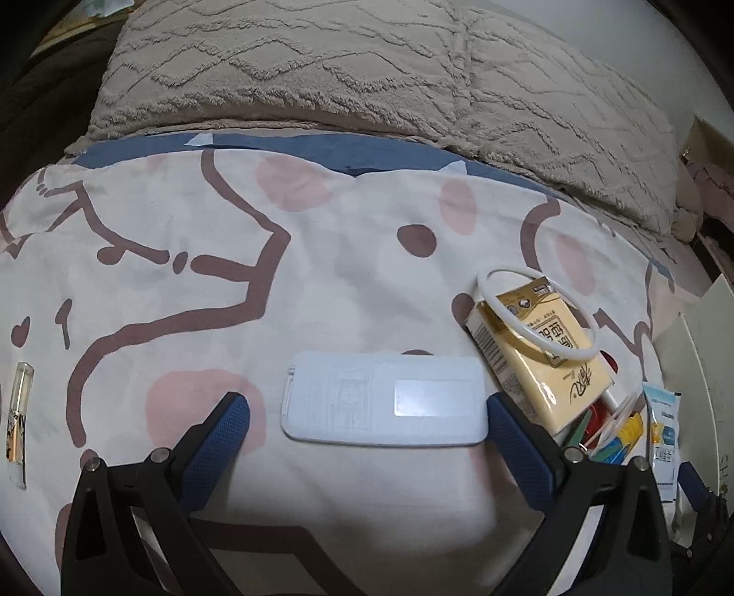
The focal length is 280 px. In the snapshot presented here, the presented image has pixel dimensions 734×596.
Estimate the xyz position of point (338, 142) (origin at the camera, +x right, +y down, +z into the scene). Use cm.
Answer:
(-2.3, -15.6, 22.0)

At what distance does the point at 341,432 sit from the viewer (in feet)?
0.33

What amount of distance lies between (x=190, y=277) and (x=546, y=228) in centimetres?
23.5

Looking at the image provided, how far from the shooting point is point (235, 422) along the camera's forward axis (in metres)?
0.09

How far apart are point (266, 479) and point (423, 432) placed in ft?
0.21

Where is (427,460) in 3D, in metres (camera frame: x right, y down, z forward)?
(0.025, 0.057, 0.097)

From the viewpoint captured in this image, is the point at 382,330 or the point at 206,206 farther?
the point at 206,206

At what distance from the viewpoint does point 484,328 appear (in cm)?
12.7

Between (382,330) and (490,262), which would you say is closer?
(382,330)

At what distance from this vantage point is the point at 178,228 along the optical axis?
146 mm

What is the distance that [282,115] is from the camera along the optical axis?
0.980ft

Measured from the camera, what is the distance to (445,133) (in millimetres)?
328

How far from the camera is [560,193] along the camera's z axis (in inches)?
13.66

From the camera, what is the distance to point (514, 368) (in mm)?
112

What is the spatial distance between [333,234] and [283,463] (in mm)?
128

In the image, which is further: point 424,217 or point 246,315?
point 424,217

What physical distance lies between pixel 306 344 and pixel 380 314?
0.04 meters

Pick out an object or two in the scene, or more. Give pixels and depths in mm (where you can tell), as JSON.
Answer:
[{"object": "flat white case", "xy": [385, 397], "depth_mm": 110}, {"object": "white ring", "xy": [536, 314]}, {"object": "patterned sheet", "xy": [183, 275], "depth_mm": 131}, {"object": "yellow tissue pack", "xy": [546, 355], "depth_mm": 108}, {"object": "small glass vial", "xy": [18, 412]}]
